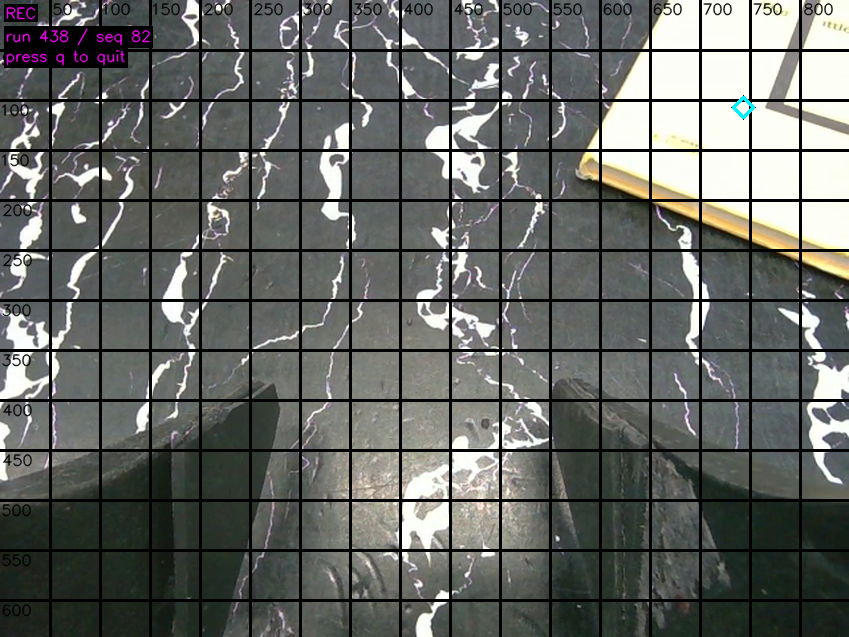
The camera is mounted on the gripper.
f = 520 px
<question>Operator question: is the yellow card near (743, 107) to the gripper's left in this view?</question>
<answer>no</answer>
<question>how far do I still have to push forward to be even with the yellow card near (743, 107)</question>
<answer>118 mm</answer>
